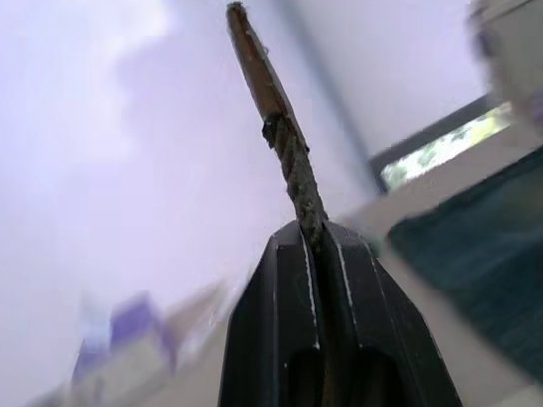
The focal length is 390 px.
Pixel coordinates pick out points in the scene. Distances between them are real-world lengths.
I'd like to know the distance between the spot at pixel (344,81) and the spot at pixel (98,371). 62.2 cm
I'd like to know the distance between the spot at pixel (333,230) and the spot at pixel (498,89). 52.9 cm
I'd like to know the distance between the spot at pixel (348,123) and the spot at pixel (140,383). 57.6 cm
From where this photo was taken, how far away is the spot at pixel (333,230)? 8.4 cm
